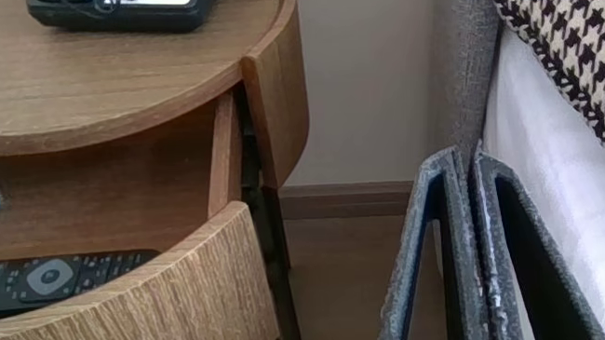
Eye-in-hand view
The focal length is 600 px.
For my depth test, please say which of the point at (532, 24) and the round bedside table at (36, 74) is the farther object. Between the point at (532, 24) and the round bedside table at (36, 74), the greater distance from the camera belongs to the round bedside table at (36, 74).
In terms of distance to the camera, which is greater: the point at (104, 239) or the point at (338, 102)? Ranking the point at (104, 239) and the point at (338, 102) by depth, the farther comes out as the point at (338, 102).
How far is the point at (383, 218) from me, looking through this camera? The camera sees the point at (383, 218) at a depth of 1124 mm.
